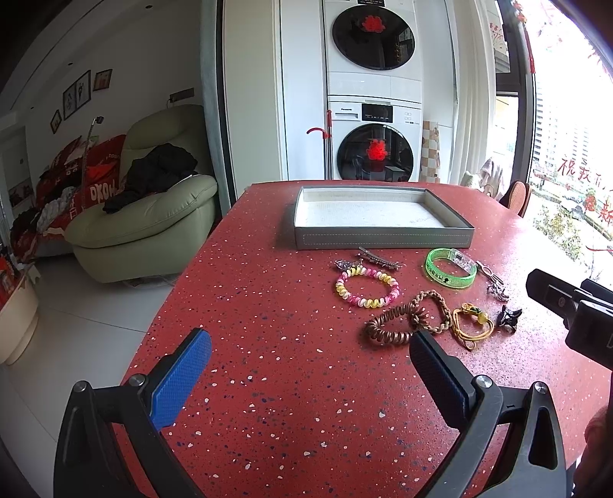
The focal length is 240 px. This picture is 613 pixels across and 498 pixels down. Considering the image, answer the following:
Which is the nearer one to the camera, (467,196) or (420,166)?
(467,196)

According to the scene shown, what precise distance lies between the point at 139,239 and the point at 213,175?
1.790ft

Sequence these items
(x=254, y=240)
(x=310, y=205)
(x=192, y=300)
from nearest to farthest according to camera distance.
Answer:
(x=192, y=300), (x=254, y=240), (x=310, y=205)

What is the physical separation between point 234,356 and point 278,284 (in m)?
0.11

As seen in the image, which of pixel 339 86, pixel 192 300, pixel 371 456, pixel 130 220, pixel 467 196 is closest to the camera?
pixel 371 456

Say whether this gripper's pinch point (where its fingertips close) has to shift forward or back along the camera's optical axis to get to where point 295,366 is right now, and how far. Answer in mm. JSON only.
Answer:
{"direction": "forward", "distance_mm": 56}

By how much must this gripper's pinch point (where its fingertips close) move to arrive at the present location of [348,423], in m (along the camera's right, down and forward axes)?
(0.029, 0.082, 0.010)

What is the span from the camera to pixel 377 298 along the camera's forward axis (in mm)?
250

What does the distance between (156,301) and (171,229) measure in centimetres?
41.6

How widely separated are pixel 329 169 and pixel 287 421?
1233 mm

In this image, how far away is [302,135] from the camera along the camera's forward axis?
51.11 inches

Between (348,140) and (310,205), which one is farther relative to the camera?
(348,140)

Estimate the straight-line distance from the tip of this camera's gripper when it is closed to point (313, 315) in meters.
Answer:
0.11

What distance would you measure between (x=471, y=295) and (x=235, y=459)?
0.971 feet

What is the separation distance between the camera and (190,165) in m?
1.21

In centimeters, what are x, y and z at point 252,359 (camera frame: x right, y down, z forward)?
(-5.0, 8.7, 19.4)

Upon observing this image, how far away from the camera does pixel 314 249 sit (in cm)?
34.1

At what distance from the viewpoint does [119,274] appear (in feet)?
3.25

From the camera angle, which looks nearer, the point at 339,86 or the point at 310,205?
the point at 310,205

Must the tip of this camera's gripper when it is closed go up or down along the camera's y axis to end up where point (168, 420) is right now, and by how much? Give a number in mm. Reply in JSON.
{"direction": "down", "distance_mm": 22}

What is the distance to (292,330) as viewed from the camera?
0.22 metres

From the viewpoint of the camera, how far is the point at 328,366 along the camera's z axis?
0.18 metres

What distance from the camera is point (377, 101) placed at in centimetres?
111.8

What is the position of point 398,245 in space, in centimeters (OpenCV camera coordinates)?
(13.2, -2.4, 33.1)

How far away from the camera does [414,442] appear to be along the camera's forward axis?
0.12m

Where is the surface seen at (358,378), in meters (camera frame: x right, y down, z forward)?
(0.040, 0.094, 0.172)

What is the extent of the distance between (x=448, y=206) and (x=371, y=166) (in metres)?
1.09
